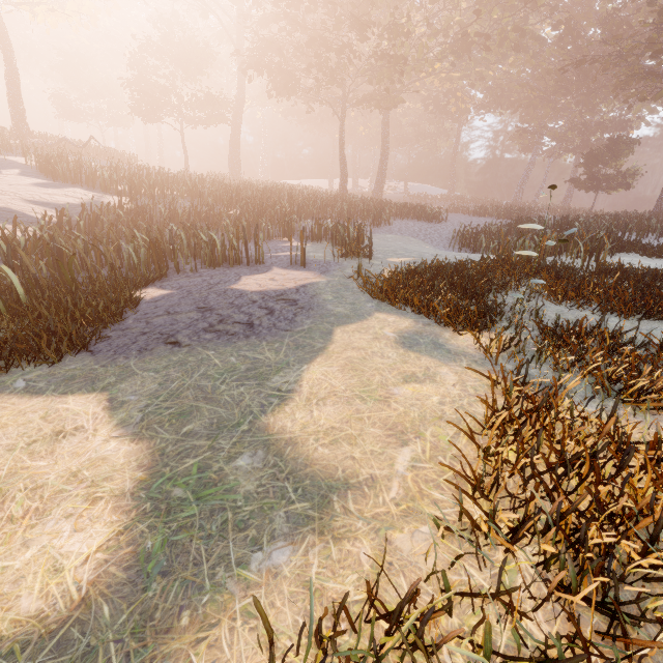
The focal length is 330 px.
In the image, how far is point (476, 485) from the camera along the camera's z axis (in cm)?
254

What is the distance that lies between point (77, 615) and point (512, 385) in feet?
13.2

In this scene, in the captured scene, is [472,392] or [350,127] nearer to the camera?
[472,392]

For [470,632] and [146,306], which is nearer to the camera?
[470,632]

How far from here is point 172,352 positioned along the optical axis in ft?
15.6

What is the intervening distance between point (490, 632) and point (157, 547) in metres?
1.97

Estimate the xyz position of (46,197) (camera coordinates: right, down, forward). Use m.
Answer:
(-12.25, -5.76, 14.23)

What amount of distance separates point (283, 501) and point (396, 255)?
11.2 m

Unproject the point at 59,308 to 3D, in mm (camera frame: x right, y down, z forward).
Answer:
(-4736, -406, 5773)

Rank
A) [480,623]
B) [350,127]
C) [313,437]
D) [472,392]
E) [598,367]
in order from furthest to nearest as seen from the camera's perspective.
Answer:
[350,127], [598,367], [472,392], [313,437], [480,623]

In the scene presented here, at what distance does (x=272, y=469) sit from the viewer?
9.15 ft

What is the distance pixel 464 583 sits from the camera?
6.59 ft

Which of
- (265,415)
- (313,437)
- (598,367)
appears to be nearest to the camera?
(313,437)

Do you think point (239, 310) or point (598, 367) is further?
point (239, 310)

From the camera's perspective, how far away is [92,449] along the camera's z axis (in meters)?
2.97

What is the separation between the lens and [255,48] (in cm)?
2828

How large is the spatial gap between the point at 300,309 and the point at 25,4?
36.1m

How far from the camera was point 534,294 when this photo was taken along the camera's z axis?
7945mm

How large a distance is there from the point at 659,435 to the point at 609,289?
5933mm

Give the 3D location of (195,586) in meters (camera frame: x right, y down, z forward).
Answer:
(-0.80, 1.51, 1.96)

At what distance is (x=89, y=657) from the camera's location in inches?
65.1

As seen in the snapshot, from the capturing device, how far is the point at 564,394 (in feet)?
12.2

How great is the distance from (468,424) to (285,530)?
83.9 inches
